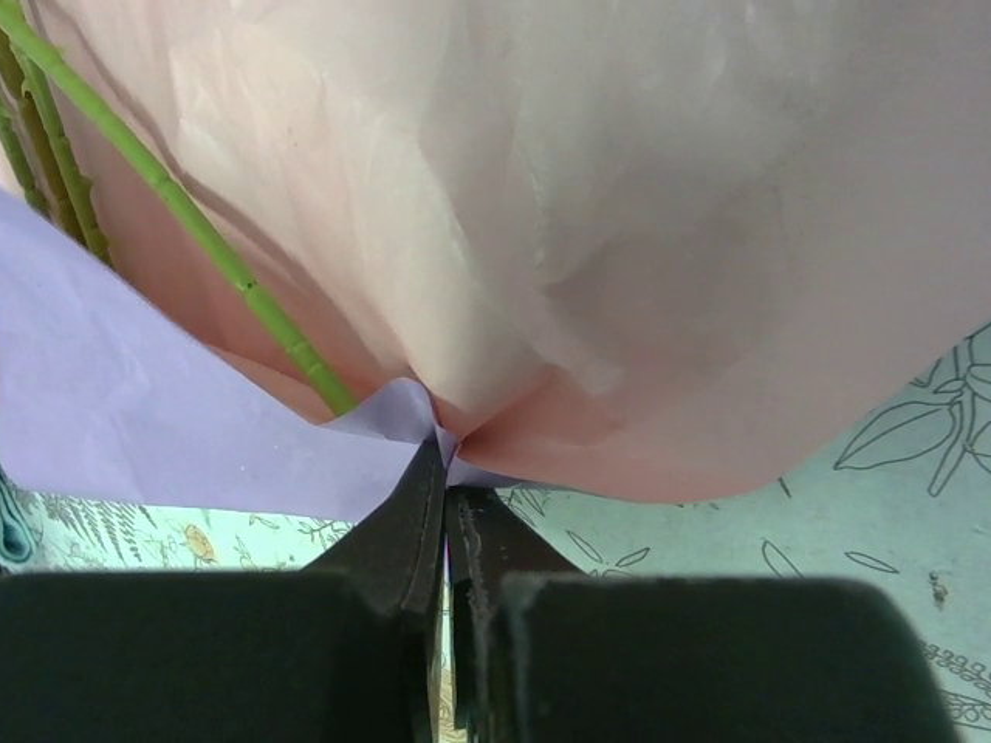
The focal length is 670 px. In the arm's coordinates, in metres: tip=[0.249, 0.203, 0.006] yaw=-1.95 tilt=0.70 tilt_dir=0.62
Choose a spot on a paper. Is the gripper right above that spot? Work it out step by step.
Paper: at (82, 375)
Spot straight below the gripper: (463, 449)
Error right in the picture ~ -0.139 m
Error up in the picture ~ -0.017 m, after correcting for the viewing angle (in raw pixels, the point is above the landing spot)
Picture right, in the arm's axes = (cos(yaw), sin(yaw)) = (cos(-1.95), sin(-1.95)) = (-0.370, -0.929)
Picture up, in the arm's axes = (-sin(yaw), cos(yaw)) = (0.929, -0.370)
Move = error right * picture right + error up * picture up = -0.139 * (-0.370, -0.929) + (-0.017) * (0.929, -0.370) = (0.036, 0.135) m
Target = tip + move = (0.249, 0.203) + (0.036, 0.135) = (0.285, 0.338) m
Distance to move = sqrt(0.036**2 + 0.135**2) = 0.140 m
Lined up (within 0.02 m)? 0.140 >= 0.02, so no
